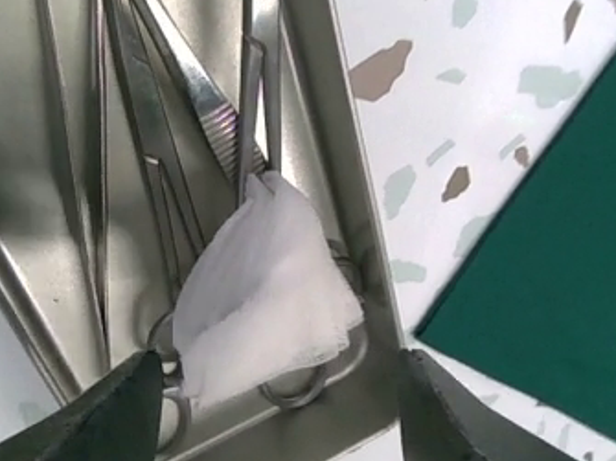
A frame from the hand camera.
the point at <177, 43> z-depth (cm): 15.7
the point at <179, 44> to the point at <151, 169> straight line (cm): 3.5
the point at <308, 360>/the point at <479, 120> closer to camera: point at <308, 360>
